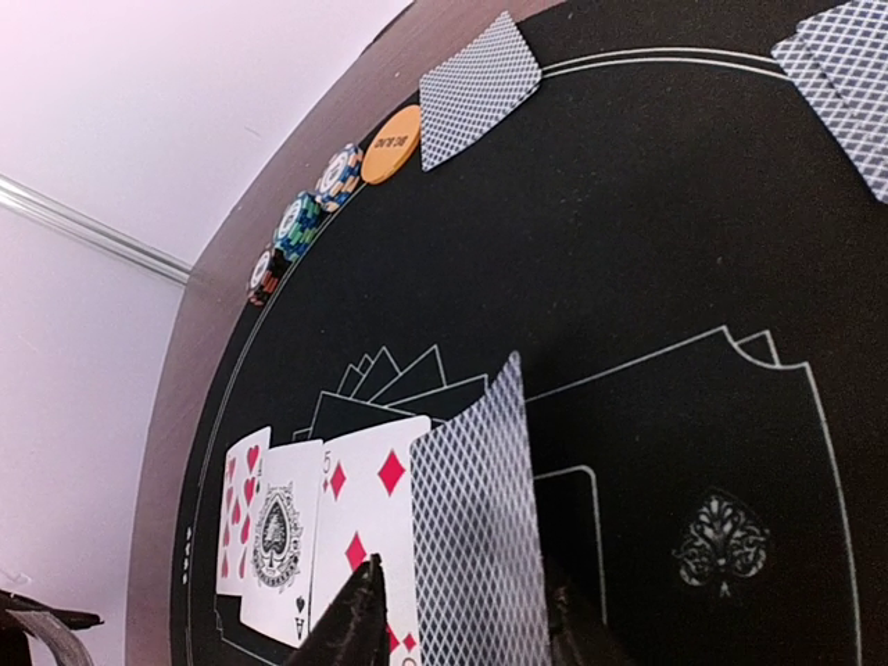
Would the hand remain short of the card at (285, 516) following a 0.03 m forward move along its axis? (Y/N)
Y.
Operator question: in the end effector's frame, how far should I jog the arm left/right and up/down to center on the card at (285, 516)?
Left: 0.071 m, down: 0.056 m.
